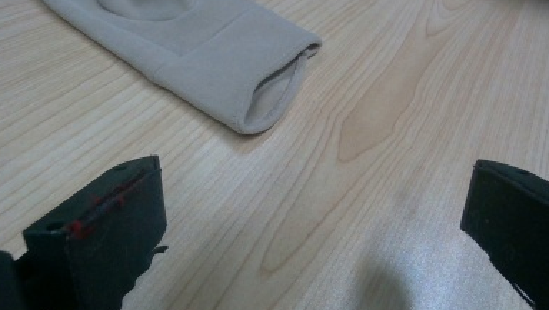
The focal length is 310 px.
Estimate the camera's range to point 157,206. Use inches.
About 3.3 in.
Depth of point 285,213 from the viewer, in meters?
About 0.121 m.
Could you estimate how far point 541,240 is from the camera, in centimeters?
About 6.3 cm.
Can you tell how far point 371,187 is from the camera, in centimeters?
About 13.1 cm.
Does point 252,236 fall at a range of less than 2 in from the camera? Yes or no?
No.
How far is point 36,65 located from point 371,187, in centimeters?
About 17.8 cm.
